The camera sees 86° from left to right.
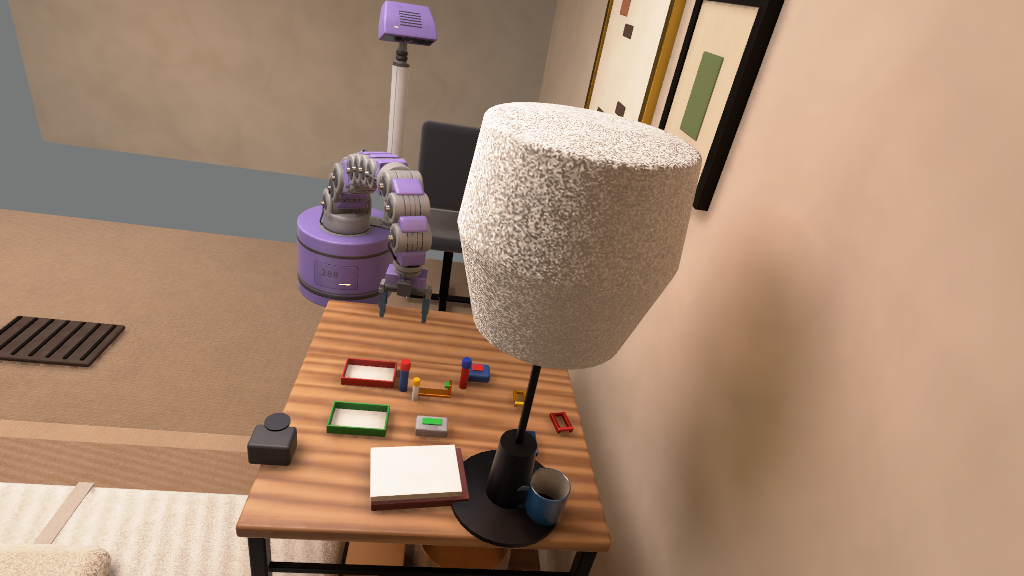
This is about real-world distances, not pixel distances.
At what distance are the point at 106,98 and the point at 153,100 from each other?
0.388 m

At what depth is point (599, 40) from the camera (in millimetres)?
2190

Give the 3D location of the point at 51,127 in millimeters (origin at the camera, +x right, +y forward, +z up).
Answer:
(-4085, 4909, 1424)

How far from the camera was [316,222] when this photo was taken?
1.905 meters

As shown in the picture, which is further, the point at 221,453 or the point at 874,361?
the point at 221,453

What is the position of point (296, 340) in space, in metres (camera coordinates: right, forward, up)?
(-1.219, 3.130, -0.297)

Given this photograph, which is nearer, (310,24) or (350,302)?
(350,302)

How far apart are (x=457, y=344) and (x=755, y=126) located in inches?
41.35

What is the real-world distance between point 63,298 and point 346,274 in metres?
2.321

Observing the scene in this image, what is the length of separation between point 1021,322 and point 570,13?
2869mm

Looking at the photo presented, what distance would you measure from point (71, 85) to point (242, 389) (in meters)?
3.889

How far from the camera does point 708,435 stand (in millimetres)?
1111

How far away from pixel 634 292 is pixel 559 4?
3070mm

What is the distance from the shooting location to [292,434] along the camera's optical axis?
1.240 m

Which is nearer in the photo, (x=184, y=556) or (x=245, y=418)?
(x=184, y=556)

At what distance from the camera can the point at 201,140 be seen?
199.13 inches

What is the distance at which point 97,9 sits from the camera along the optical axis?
14.721ft

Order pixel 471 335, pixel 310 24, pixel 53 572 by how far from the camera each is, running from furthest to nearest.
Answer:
1. pixel 310 24
2. pixel 471 335
3. pixel 53 572

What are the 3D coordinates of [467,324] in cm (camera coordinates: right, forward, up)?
(-14.9, 184.7, -12.2)

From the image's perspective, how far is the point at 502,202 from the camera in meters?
0.781

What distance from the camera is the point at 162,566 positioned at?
1.393 meters

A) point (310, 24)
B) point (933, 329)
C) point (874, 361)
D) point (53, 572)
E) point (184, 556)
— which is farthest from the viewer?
point (310, 24)

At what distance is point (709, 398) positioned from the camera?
112.3cm
